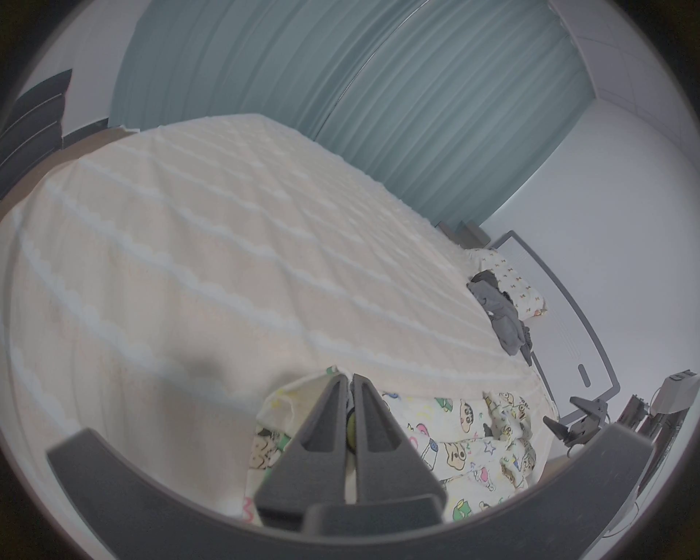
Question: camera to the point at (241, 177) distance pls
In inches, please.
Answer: Roughly 11 inches from the viewpoint.

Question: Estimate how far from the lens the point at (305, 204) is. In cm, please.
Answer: 34 centimetres from the camera.

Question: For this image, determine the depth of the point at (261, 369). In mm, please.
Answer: 135 millimetres.

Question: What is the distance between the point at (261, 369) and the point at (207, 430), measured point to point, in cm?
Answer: It's about 6 centimetres.

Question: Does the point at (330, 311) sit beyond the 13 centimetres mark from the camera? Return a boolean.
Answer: True

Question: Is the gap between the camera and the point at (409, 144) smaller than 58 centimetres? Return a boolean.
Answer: False

